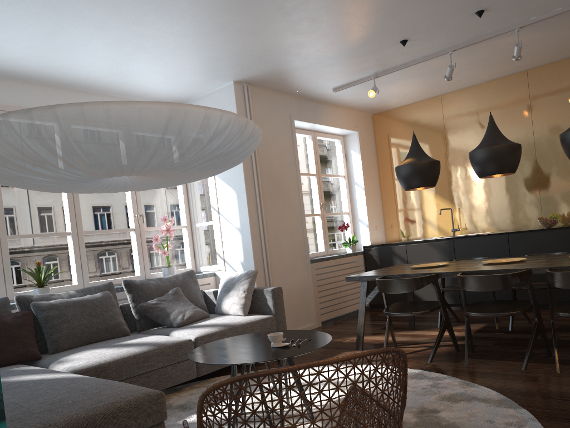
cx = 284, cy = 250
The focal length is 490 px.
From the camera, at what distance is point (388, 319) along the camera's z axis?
14.1 ft

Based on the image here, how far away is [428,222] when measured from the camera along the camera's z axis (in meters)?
6.88

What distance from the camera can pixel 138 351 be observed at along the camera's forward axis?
3.46m

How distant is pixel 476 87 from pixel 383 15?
2869mm

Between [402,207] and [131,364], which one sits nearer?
[131,364]

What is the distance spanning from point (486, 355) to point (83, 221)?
170ft

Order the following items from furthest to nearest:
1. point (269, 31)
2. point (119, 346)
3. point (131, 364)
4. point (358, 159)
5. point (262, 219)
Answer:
point (358, 159)
point (262, 219)
point (269, 31)
point (119, 346)
point (131, 364)

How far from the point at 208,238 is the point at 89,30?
5492cm

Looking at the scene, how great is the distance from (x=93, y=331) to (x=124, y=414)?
1.79 m

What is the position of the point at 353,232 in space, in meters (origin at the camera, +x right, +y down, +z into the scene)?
(0.98, -0.26, 7.10)

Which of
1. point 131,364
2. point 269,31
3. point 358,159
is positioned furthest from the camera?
point 358,159

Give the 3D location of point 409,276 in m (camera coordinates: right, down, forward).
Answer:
(1.04, 0.21, 4.13)

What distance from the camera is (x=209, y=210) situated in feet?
191

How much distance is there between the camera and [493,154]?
3.97 meters

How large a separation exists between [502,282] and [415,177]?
1.40 m

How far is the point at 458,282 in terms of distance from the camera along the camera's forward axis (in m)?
3.63

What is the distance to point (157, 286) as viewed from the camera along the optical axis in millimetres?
4598

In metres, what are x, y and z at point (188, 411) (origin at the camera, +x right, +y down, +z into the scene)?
(-0.64, 1.07, 3.28)

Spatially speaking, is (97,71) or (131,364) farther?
(97,71)

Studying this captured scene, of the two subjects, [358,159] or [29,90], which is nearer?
[29,90]

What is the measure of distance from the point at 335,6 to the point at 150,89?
7.39 feet

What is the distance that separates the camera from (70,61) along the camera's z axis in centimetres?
419

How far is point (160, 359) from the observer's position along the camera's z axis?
3.53 metres
